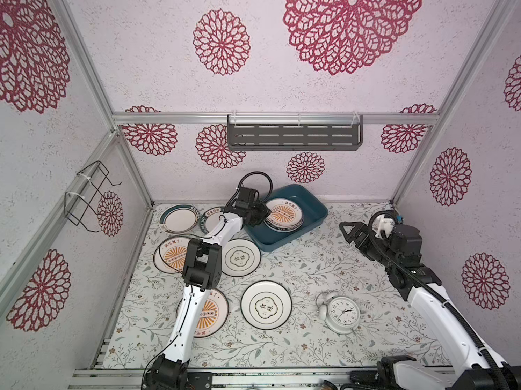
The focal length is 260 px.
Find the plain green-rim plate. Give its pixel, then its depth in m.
(177, 218), 1.178 m
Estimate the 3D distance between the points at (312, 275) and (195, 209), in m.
0.600
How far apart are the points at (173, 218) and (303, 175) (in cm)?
62.3
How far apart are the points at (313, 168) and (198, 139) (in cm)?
50.7
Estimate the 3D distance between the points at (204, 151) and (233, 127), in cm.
18.9
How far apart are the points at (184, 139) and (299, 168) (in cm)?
50.4
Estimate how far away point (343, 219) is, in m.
1.189
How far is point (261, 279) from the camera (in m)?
0.982
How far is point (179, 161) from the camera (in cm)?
111.7
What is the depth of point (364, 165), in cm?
114.5
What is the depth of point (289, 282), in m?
0.974
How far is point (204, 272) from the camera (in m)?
0.701
